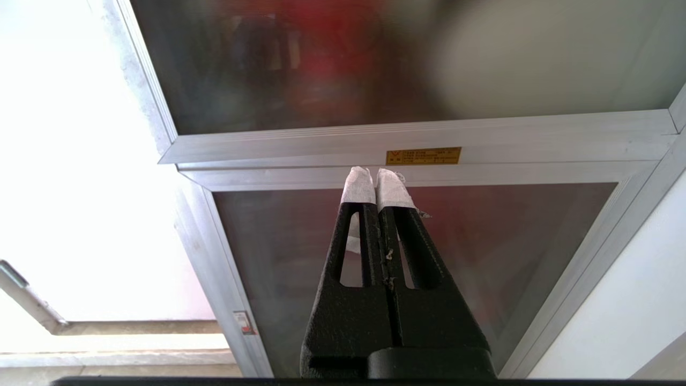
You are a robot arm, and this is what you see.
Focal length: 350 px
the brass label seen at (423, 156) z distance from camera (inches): 16.6
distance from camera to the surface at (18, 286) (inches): 37.0
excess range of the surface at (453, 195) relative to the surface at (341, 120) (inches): 2.8
